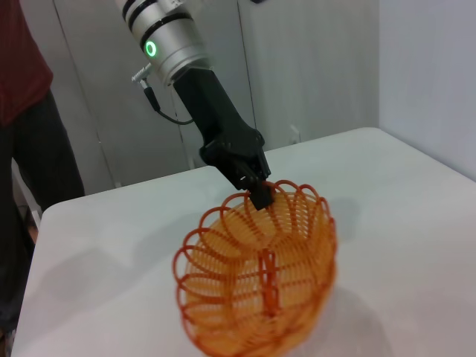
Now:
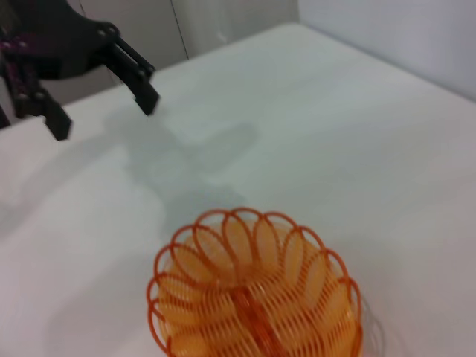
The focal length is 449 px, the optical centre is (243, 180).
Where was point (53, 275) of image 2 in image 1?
[120, 342]
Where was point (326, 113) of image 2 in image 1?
[404, 221]
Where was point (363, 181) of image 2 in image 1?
[441, 298]
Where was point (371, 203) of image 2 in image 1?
[450, 323]
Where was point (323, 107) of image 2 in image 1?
[401, 215]
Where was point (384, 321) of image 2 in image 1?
out of view
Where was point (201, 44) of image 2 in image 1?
[275, 135]
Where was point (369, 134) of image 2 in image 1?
[448, 250]
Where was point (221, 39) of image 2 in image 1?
[294, 134]
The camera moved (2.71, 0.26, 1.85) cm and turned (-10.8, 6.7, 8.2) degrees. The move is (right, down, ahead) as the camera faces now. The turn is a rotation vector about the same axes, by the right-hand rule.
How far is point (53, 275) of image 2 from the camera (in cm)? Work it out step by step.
Match in image 1: (120, 342)
Lens distortion: small
With the camera's turn undone = (120, 342) rotated by (10.8, -6.7, -8.2) degrees = (88, 275)
Disparity in x = 88 - 53 = 35 px
Pixels from centre = 88 - 243 = -155 px
Depth = (focal length * move right - pixels from centre * move ahead) / disparity = (449 * 2.71 - (-155) * 1.85) / 35 = (1216.79 - (-286.75)) / 35 = 1503.54 / 35 = 43.0 cm
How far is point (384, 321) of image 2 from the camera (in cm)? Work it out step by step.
Match in image 1: out of view, so can't triangulate
Depth by eye ~ 34.1 cm
